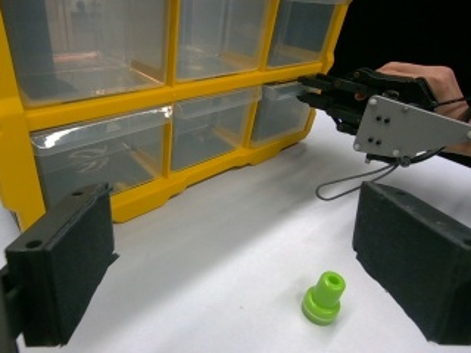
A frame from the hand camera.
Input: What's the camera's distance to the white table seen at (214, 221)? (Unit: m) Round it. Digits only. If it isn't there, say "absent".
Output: 0.32
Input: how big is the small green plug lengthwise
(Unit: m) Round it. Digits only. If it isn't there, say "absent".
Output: 0.04
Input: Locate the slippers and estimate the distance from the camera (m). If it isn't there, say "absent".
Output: absent
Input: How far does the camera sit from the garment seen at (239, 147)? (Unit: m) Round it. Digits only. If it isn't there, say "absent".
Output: absent
